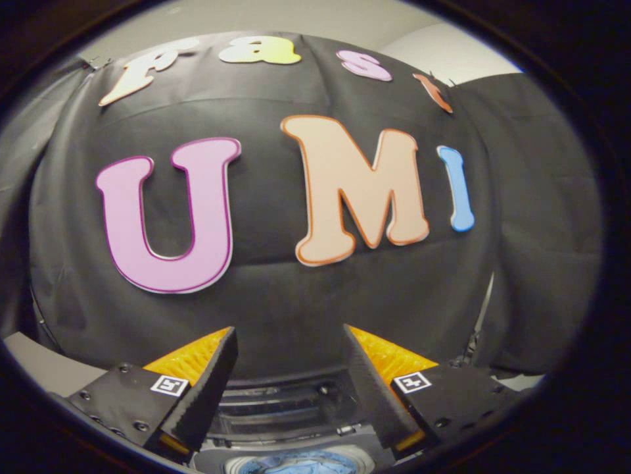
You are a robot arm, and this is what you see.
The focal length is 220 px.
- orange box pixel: not in this picture
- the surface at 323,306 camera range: 404 millimeters
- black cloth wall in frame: yes
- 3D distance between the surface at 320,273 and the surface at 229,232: 188 millimeters
